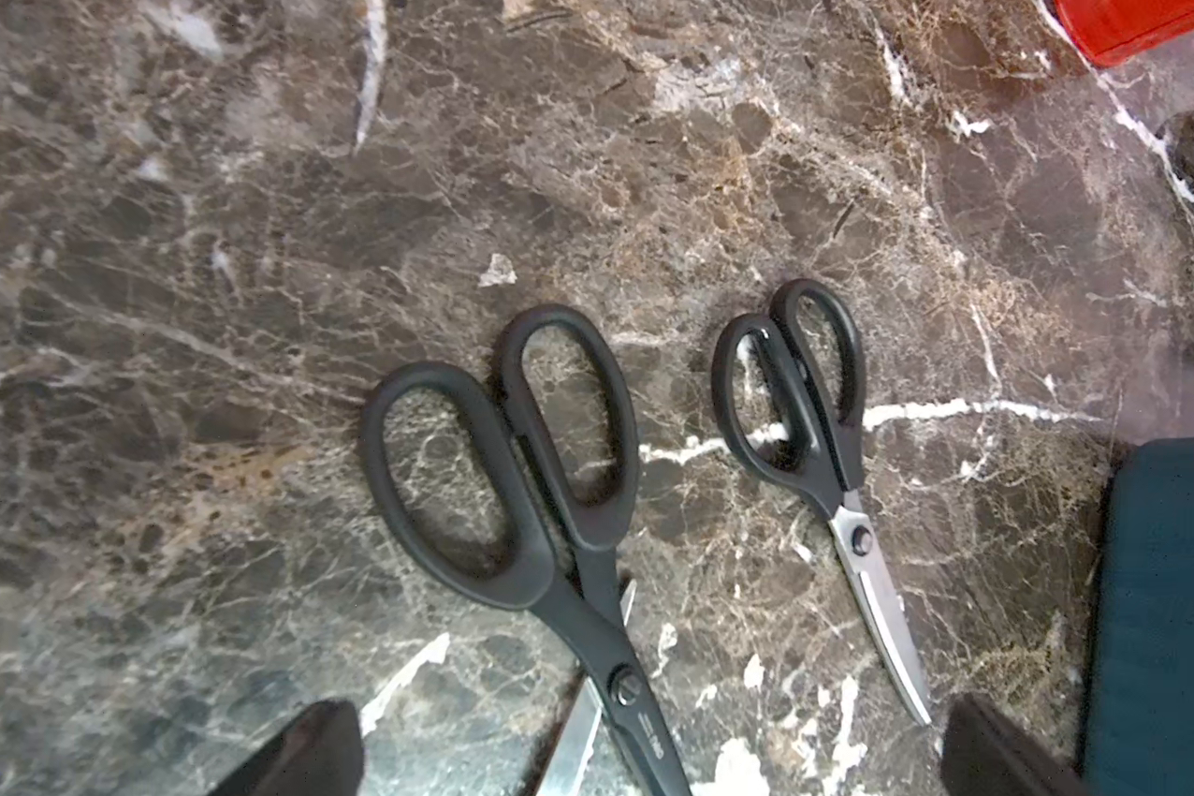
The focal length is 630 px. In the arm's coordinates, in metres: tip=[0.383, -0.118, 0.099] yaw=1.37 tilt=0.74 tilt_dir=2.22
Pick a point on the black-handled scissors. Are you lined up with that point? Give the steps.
Black-handled scissors: at (578, 604)
Going straight down, the gripper lands at: (498, 613)
Error right in the image ≈ 0.023 m
Error up in the image ≈ -0.001 m
Image right, in the arm's axes = (cos(yaw), sin(yaw)) = (cos(1.37), sin(1.37)) = (0.199, 0.980)
Image up, in the arm's axes = (-sin(yaw), cos(yaw)) = (-0.980, 0.199)
Move = error right × image right + error up × image up = 0.023 × (0.199, 0.980) + (-0.001) × (-0.980, 0.199) = (0.006, 0.022) m
New position = tip + move = (0.383, -0.118) + (0.006, 0.022) = (0.389, -0.096) m
Length of the move = √(0.006² + 0.022²) = 0.023 m
Lined up (within 0.02 m)? 0.023 ≥ 0.02, so no
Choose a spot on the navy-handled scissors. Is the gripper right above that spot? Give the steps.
Navy-handled scissors: at (822, 471)
Going straight down, the gripper lands at: (498, 613)
Error right in the image ≈ 0.108 m
Error up in the image ≈ 0.029 m
Image right, in the arm's axes = (cos(yaw), sin(yaw)) = (cos(1.37), sin(1.37)) = (0.199, 0.980)
Image up, in the arm's axes = (-sin(yaw), cos(yaw)) = (-0.980, 0.199)
Move = error right × image right + error up × image up = 0.108 × (0.199, 0.980) + 0.029 × (-0.980, 0.199) = (-0.007, 0.112) m
New position = tip + move = (0.383, -0.118) + (-0.007, 0.112) = (0.376, -0.006) m
Length of the move = √((-0.007)² + 0.112²) = 0.112 m
Lined up (within 0.02 m)? 0.112 ≥ 0.02, so no
